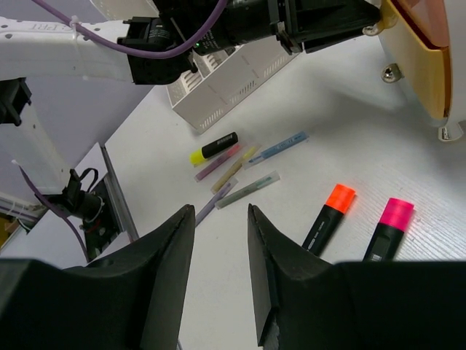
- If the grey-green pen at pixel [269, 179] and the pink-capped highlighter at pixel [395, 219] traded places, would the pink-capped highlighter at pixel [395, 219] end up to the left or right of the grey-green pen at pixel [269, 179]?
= left
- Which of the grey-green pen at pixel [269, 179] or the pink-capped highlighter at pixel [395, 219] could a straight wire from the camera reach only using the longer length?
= the grey-green pen
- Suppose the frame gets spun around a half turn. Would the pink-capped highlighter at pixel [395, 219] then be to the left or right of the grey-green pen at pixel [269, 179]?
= left
